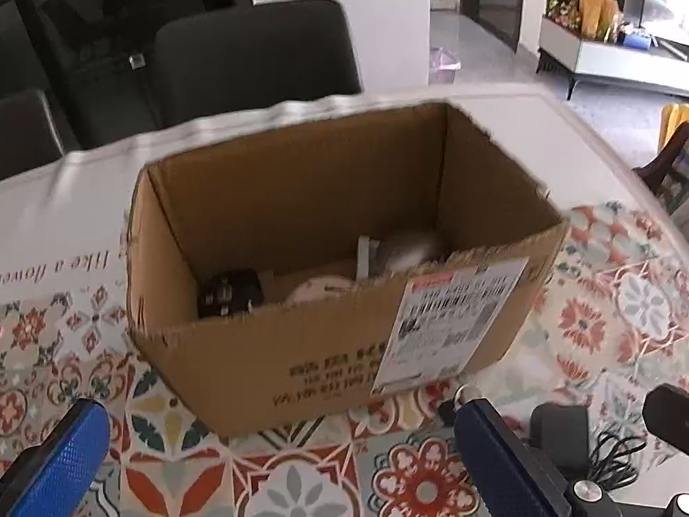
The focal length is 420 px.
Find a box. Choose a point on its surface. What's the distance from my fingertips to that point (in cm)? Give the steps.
Where the fingertips would meet: pixel (281, 392), depth ≈ 13.1 cm
Box: pixel (280, 205), depth ≈ 32.9 cm
Ahead = object depth - fingertip depth = 32.9 - 13.1 = 19.8 cm
Right of the fingertips ≈ -0.1 cm
Down from the fingertips ≈ -9.6 cm
Distance = √(ahead² + right² + down²) = √(19.8² + (-0.1)² + (-9.6)²) = 22.0 cm
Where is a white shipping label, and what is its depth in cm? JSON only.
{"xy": [448, 309], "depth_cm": 21.4}
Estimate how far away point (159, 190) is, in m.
0.293
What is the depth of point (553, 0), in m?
1.674
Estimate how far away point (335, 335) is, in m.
0.210
